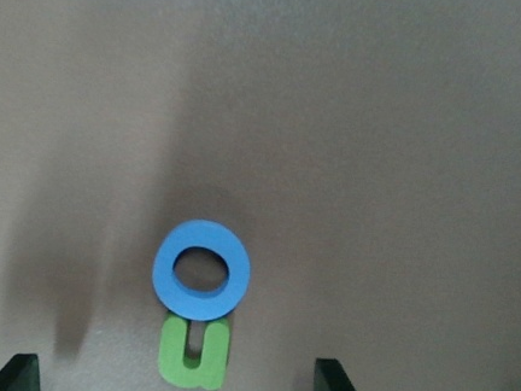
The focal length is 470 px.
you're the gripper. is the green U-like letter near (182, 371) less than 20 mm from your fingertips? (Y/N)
Y
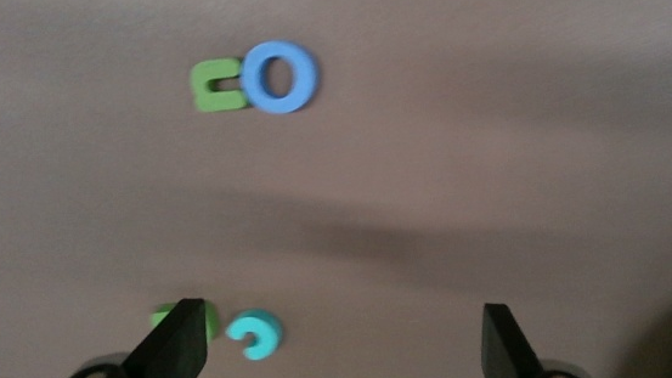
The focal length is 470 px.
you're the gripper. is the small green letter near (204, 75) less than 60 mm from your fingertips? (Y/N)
N
